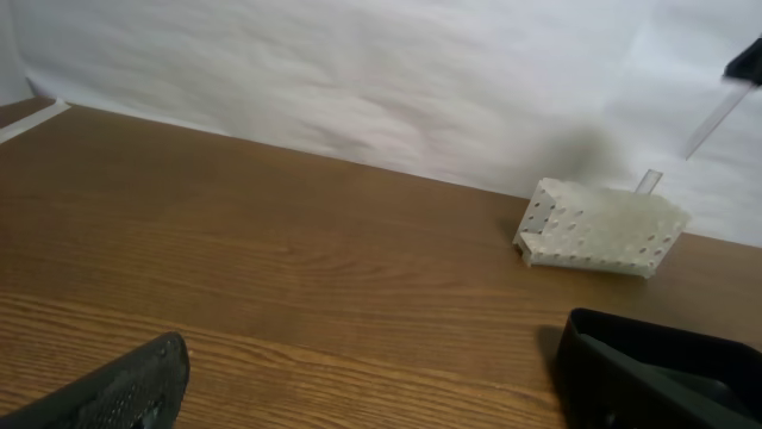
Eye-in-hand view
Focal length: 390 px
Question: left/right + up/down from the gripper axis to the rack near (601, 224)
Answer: 24.6 cm right and 13.6 cm down

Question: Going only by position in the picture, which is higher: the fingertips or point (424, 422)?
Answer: the fingertips

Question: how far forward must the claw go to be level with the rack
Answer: approximately 34.1 cm

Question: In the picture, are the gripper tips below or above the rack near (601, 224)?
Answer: below

